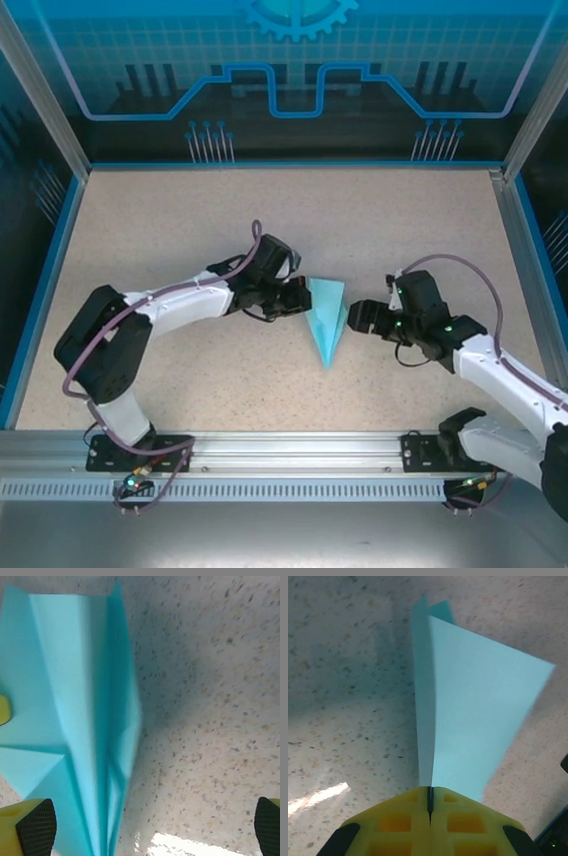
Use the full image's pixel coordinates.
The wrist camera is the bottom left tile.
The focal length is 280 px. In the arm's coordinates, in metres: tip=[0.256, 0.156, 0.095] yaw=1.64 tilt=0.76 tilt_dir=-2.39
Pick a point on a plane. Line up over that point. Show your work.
Plane: at (66, 679)
Going straight down, the gripper lands at: (229, 778)
Gap right in the image ~ -0.077 m
Gap up in the image ~ 0.059 m
Image right, in the arm's axes = (cos(yaw), sin(yaw)) = (cos(1.64), sin(1.64)) = (-0.069, 0.998)
Image up, in the arm's axes = (-sin(yaw), cos(yaw)) = (-0.998, -0.069)
Move = gap right * image right + gap up * image up = -0.077 * (-0.069, 0.998) + 0.059 * (-0.998, -0.069) = (-0.054, -0.081) m
New position = tip + move = (0.256, 0.156) + (-0.054, -0.081) = (0.202, 0.075) m
Distance to move = sqrt((-0.054)**2 + (-0.081)**2) = 0.097 m
Lined up before moving (within 0.02 m)? 0.097 >= 0.02, so no
